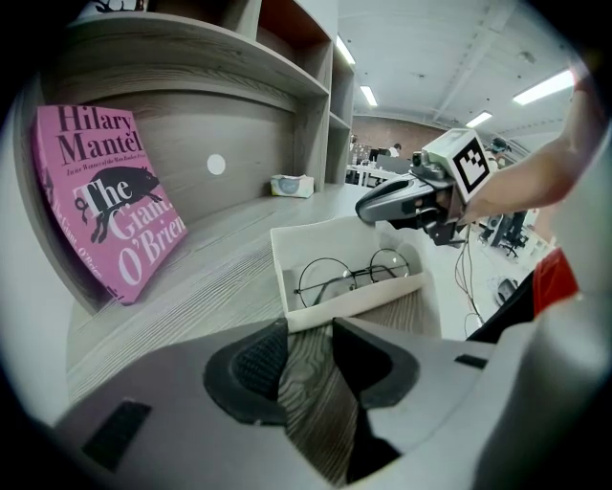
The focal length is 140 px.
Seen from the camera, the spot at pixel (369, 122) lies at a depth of 333.7cm.
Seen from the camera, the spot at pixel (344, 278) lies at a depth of 15.0cm.
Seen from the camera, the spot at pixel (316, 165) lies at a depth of 46.4cm.
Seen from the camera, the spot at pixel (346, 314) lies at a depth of 12.0cm.
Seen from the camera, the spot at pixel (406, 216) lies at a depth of 16.3cm.
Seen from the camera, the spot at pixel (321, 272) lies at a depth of 15.2cm.
